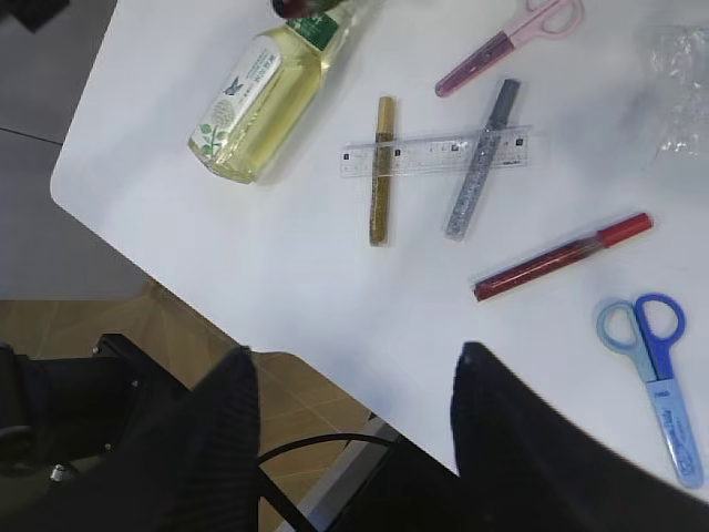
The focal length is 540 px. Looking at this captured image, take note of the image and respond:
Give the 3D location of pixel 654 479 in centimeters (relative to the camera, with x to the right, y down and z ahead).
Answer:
(3.8, 3.0, 7.1)

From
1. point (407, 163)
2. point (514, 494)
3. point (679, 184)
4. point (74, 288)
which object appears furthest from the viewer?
point (74, 288)

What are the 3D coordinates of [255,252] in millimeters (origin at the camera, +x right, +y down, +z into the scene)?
(-103, 7, 552)

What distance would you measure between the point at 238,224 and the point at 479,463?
19.43 inches

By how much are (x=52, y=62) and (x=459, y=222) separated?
87.2cm

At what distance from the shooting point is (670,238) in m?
0.369

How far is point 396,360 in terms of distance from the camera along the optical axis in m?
0.461

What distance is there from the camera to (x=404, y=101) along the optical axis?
48.2cm

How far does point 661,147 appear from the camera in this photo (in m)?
0.377

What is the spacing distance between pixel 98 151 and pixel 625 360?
2.099 feet

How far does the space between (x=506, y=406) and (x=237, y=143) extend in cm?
45.5

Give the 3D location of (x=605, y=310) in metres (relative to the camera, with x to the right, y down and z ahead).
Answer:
(0.172, 0.045, 0.378)

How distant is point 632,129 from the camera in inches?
15.25

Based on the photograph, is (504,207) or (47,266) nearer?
(504,207)

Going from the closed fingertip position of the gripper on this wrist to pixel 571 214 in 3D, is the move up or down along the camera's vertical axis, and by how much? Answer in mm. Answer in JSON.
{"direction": "up", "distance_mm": 48}

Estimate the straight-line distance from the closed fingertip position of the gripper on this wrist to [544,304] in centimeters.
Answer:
31.7

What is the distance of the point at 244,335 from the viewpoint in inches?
21.64

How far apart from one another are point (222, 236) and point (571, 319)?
0.355m

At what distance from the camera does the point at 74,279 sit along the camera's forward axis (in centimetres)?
143.7

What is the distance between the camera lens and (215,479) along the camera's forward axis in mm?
88

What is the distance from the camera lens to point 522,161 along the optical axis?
0.421 metres

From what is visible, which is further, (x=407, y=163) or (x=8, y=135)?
(x=8, y=135)

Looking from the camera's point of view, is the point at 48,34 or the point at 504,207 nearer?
the point at 504,207

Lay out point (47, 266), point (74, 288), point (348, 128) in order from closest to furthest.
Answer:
1. point (348, 128)
2. point (47, 266)
3. point (74, 288)

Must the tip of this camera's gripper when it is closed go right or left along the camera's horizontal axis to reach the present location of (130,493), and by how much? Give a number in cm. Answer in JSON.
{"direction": "left", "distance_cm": 2.6}

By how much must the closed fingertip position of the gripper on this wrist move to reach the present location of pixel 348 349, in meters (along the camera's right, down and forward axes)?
(-0.007, 0.068, 0.364)

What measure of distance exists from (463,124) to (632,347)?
0.693 ft
